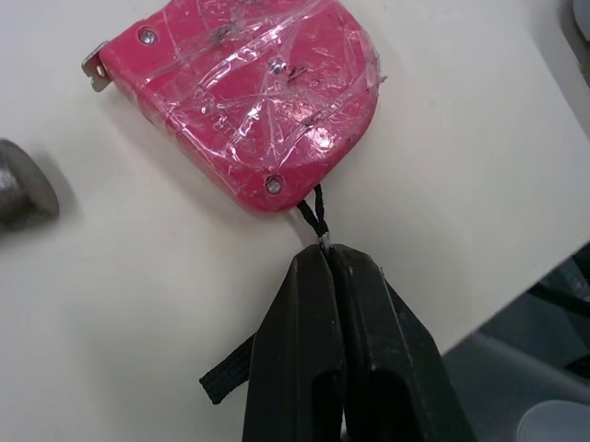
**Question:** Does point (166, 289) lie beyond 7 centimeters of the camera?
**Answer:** yes

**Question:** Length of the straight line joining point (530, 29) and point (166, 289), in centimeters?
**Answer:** 15.5

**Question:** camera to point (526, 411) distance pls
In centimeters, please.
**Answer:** 20.1

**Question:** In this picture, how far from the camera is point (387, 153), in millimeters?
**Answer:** 116

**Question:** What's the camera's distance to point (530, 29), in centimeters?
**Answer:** 13.3

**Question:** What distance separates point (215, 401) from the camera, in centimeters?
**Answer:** 9.5

